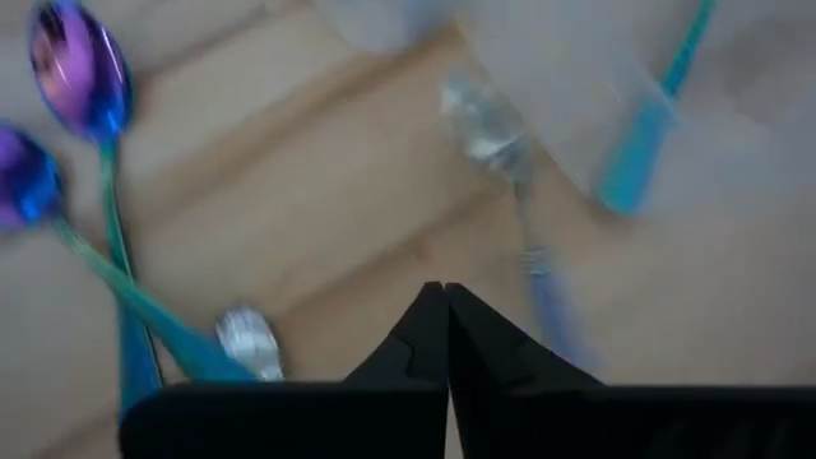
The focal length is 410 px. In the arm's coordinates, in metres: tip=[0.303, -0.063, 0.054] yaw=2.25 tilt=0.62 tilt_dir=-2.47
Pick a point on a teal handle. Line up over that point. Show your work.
Teal handle: pixel (208, 365)
Going straight down, the gripper lands at: (435, 320)
Offset right in the image ≈ -0.090 m
Offset up in the image ≈ -0.017 m
Image right, in the arm's axes = (cos(yaw), sin(yaw)) = (cos(2.25), sin(2.25)) = (-0.628, 0.778)
Image up, in the arm's axes = (-sin(yaw), cos(yaw)) = (-0.778, -0.628)
Move = offset right × image right + offset up × image up = -0.090 × (-0.628, 0.778) + (-0.017) × (-0.778, -0.628) = (0.070, -0.059) m
Target = tip + move = (0.303, -0.063) + (0.070, -0.059) = (0.373, -0.122) m
Distance to move = √(0.070² + (-0.059)²) = 0.092 m
Lined up to begin with (within 0.02 m)? 0.092 ≥ 0.02, so no
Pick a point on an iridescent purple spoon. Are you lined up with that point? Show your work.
Iridescent purple spoon: pixel (29, 170)
Going straight down, the gripper lands at: (435, 320)
Offset right in the image ≈ -0.182 m
Offset up in the image ≈ 0.066 m
Image right, in the arm's axes = (cos(yaw), sin(yaw)) = (cos(2.25), sin(2.25)) = (-0.628, 0.778)
Image up, in the arm's axes = (-sin(yaw), cos(yaw)) = (-0.778, -0.628)
Move = offset right × image right + offset up × image up = -0.182 × (-0.628, 0.778) + 0.066 × (-0.778, -0.628) = (0.063, -0.183) m
Target = tip + move = (0.303, -0.063) + (0.063, -0.183) = (0.366, -0.246) m
Distance to move = √(0.063² + (-0.183)²) = 0.194 m
Lined up (within 0.02 m)? 0.194 ≥ 0.02, so no
